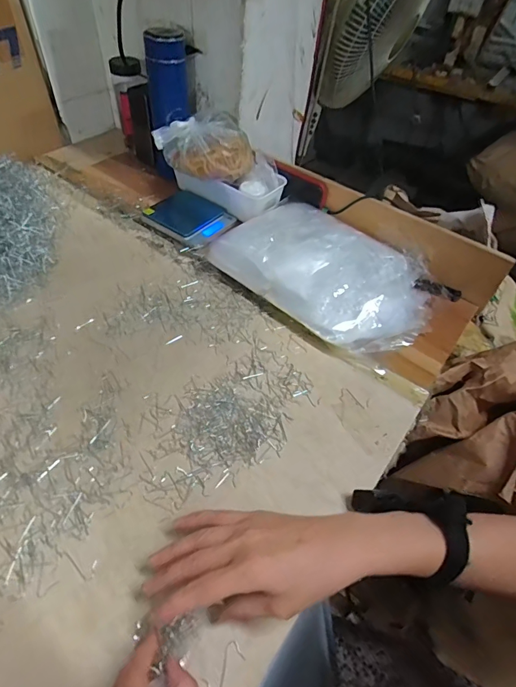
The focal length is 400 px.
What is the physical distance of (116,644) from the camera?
1.013 ft

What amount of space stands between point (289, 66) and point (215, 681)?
844 mm

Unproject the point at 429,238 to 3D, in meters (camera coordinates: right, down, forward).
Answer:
(0.245, -0.150, 0.571)

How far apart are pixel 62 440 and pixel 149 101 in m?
0.572

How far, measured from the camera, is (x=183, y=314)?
1.759 feet

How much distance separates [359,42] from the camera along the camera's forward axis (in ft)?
2.702

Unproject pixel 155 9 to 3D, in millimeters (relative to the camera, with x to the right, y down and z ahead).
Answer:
(-161, -525, 629)

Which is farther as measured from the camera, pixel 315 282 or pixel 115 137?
pixel 115 137

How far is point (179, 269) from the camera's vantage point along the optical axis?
1.942 ft

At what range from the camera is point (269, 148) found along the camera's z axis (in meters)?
0.764

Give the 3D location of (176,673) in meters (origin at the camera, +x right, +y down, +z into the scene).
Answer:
(-0.054, 0.219, 0.264)

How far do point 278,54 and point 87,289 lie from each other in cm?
49.3

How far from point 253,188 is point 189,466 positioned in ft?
1.444

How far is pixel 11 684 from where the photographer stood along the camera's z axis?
0.944 ft

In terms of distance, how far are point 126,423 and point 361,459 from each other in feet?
0.832

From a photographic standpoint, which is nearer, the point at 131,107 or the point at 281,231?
the point at 281,231

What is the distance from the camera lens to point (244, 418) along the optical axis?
442mm

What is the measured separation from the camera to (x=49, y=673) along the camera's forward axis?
29.4 cm

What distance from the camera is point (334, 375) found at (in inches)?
19.29

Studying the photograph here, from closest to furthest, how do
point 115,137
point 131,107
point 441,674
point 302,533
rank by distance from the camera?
point 302,533 < point 441,674 < point 131,107 < point 115,137

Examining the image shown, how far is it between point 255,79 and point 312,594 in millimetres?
700

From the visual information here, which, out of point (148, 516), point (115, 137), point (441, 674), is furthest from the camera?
point (115, 137)

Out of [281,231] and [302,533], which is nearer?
[302,533]
